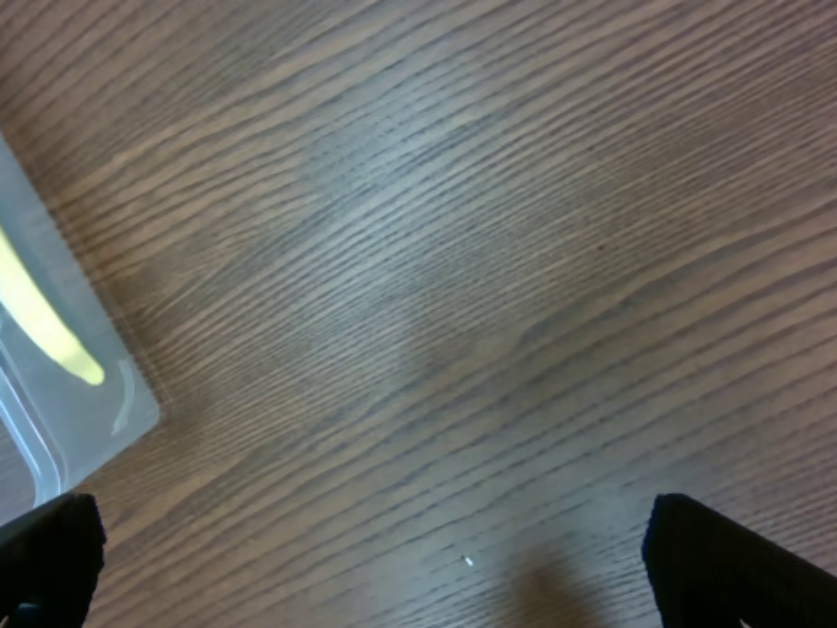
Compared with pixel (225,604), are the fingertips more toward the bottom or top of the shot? The fingertips are nearer the top of the shot than pixel (225,604).
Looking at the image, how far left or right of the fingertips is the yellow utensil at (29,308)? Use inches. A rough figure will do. That's 7 inches left.
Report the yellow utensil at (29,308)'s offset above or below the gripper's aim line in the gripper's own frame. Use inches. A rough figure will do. It's 2 inches down.
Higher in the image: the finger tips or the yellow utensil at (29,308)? The yellow utensil at (29,308) is higher in the image.
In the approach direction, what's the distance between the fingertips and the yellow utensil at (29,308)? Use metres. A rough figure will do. Still 0.19 metres.
